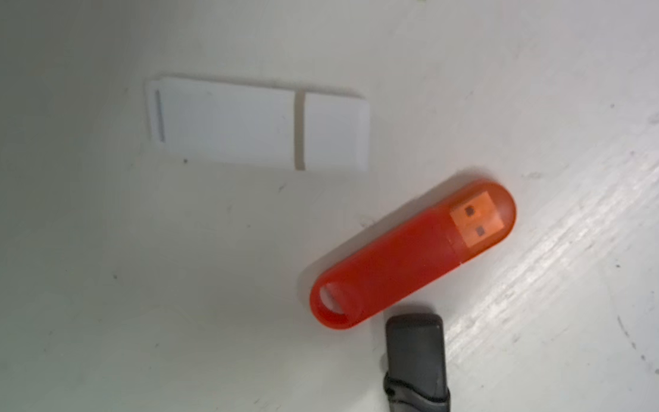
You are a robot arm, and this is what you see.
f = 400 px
Q1. How far does the camera sit from pixel (x=382, y=125)?
A: 218 millimetres B: 109 millimetres
A1. B

Q2. Verify: pixel (x=580, y=106) has smaller depth from the camera than pixel (x=314, y=244).
A: Yes B: No
A2. A

Q3. Seen from the camera, which is farther off, pixel (x=342, y=354) or pixel (x=551, y=232)?
A: pixel (x=551, y=232) B: pixel (x=342, y=354)
A3. B

